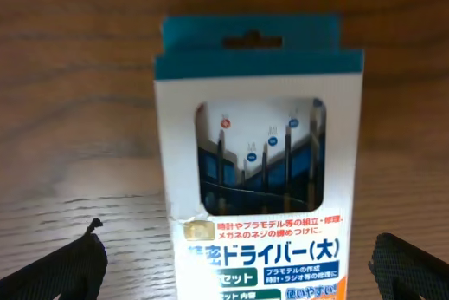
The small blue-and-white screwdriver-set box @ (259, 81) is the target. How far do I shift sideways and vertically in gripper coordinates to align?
right: 0.8 cm; up: 5.3 cm
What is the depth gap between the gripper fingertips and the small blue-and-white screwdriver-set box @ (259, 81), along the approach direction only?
3.0 cm
